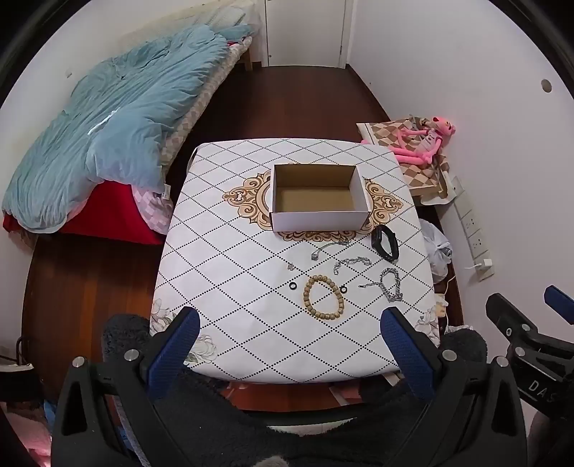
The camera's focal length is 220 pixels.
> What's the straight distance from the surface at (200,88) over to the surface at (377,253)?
915 millimetres
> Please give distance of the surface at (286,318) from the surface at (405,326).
295 millimetres
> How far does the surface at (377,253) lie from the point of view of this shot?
412 millimetres
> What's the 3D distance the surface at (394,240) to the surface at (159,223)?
650 millimetres
